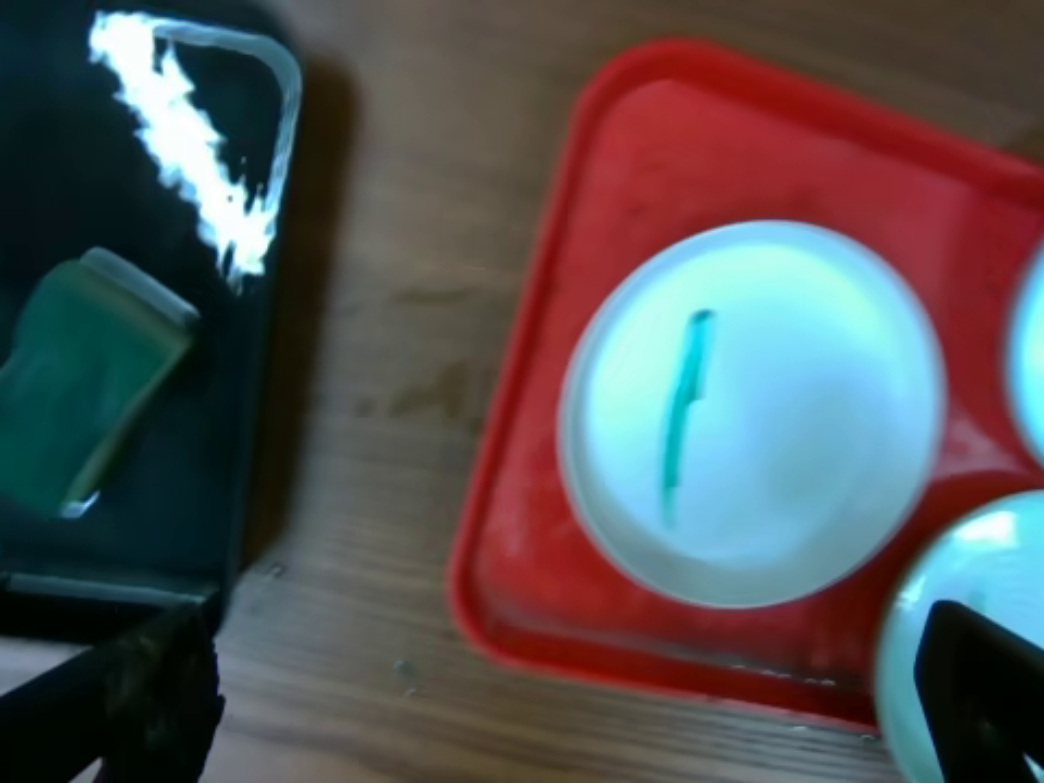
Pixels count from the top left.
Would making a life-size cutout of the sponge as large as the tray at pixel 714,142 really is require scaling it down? no
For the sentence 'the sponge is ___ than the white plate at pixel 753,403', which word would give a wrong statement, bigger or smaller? bigger
